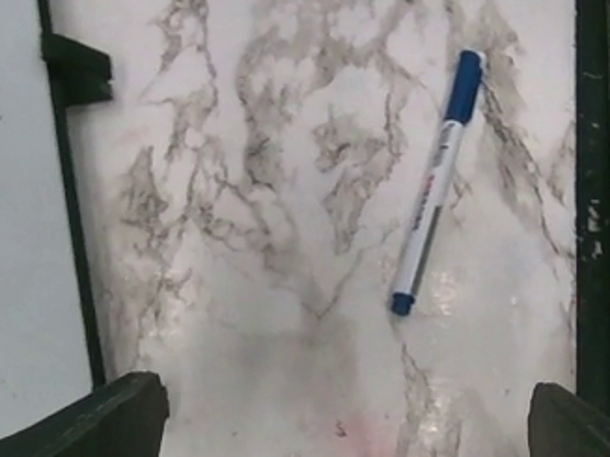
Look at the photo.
Operator: The blue cap at (469, 73), left or right of the fingertips, and how much (millimeters)?
Robot: Right: 57mm
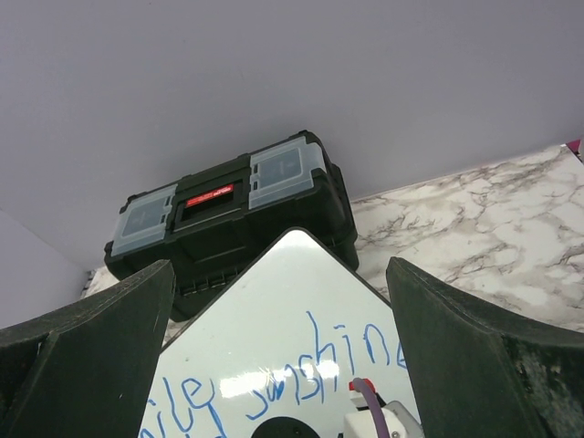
Operator: The board at (298, 328), left or right of the fingertips, and how much (millimeters)?
Robot: Right: 13mm
